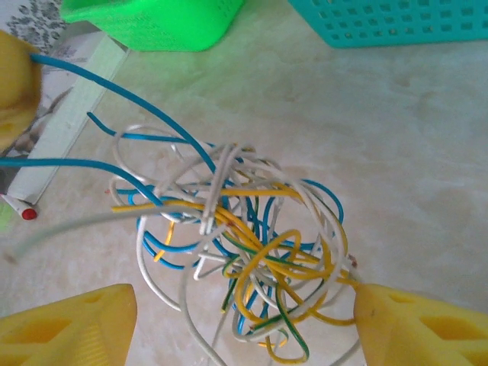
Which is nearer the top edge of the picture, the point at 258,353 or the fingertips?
the fingertips
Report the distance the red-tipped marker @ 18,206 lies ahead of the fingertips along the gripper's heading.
27.3 cm
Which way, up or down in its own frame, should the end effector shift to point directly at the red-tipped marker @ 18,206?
down
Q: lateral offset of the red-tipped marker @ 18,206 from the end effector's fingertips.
29.6 cm left
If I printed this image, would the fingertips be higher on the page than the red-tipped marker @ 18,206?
no
